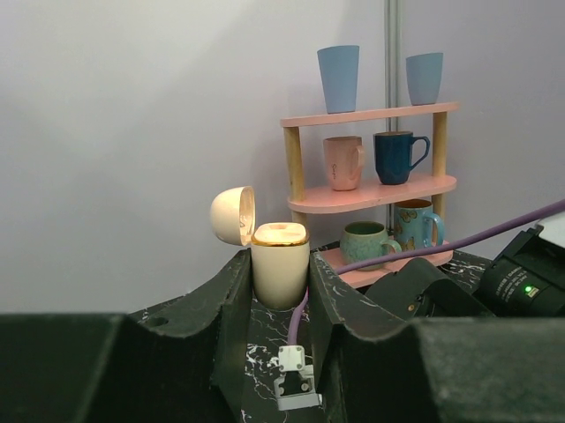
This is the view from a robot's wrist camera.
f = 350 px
* **the spot at pixel column 186, row 146 compared to the spot at pixel column 251, row 241, nearer:** The spot at pixel column 251, row 241.
* **real distance the cream case at column 280, row 270 to the spot at pixel column 472, row 134:** 0.86 meters.
* **Distance (the spot at pixel column 377, row 193, the spot at pixel column 186, row 146):** 0.41 meters.
* **camera-to-cream case at column 280, row 270 distance:** 0.12 meters.
* **viewer distance to the spot at pixel column 474, row 208:** 0.86 meters.
* **depth reading for the spot at pixel column 16, row 298:** 0.60 meters.
* **farther from lens, the spot at pixel column 377, row 193 or the spot at pixel column 448, row 209:** The spot at pixel column 448, row 209.
